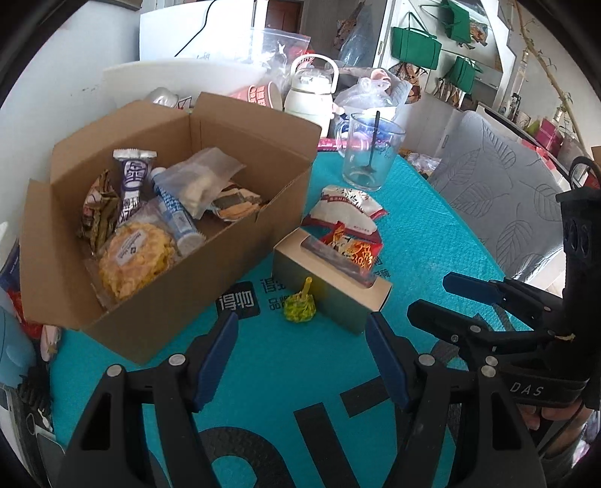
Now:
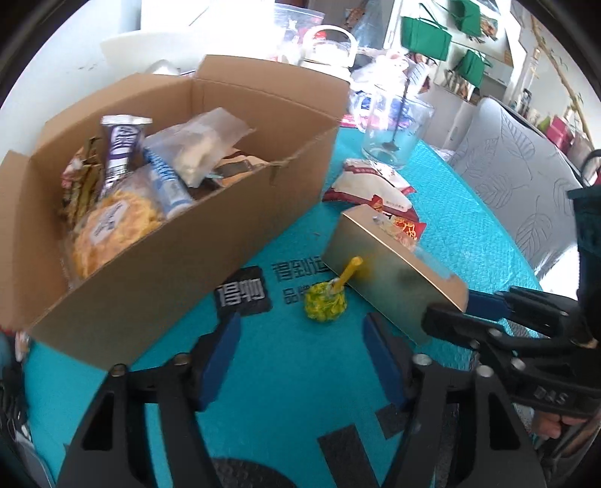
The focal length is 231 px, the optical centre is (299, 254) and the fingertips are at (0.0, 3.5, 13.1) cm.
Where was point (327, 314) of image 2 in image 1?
[300, 317]
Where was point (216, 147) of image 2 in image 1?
[214, 184]
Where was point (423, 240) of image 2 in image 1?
[390, 255]
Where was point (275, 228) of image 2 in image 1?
[263, 253]
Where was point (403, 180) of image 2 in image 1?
[375, 203]
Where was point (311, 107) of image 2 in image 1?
[289, 149]
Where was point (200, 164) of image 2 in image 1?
[202, 198]
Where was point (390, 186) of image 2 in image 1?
[358, 212]
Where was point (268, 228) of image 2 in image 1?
[257, 253]
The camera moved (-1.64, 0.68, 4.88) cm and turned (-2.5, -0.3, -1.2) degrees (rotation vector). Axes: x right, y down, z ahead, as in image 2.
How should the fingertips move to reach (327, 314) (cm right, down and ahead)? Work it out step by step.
Same point in image 1: (300, 317)
Lens distortion: small
With the camera's turn undone = (300, 317) rotated by (2.5, 0.3, 1.2) degrees = (300, 306)
Disparity in x = 300 − 327 = -27 px
Pixels from centre = 300 − 299 = 1 px
Depth = (focal length × move right − pixels from centre × move ahead) / disparity = (231 × (-1.64) − 1 × 4.88) / (-27) = (-378.84 − 4.88) / (-27) = -383.72 / (-27) = 14.2 cm
Right of the camera = (x − centre x) × depth / focal length = (327 − 299) × 14.2 / 231 = 1.7 cm
Down from the camera = (y − centre y) × depth / focal length = (314 − 254) × 14.2 / 231 = 3.7 cm
From the fingertips = (right, down, depth) − fingertips = (1.7, 3.7, 14.2) − (0.0, 3.5, 13.1) = (1.7, 0.2, 1.1) cm
If I closed now, would that point be between the fingertips? maybe
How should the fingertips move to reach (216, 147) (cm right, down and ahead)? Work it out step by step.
Same point in image 1: (214, 184)
Lens distortion: too large to triangulate
Depth ≈ 18.1 cm
Right of the camera ≈ -7.3 cm
Down from the camera ≈ -9.5 cm
From the fingertips = (right, down, depth) − fingertips = (-7.3, -9.5, 18.1) − (0.0, 3.5, 13.1) = (-7.3, -13.0, 5.0) cm
If I closed now, would that point be between the fingertips? no
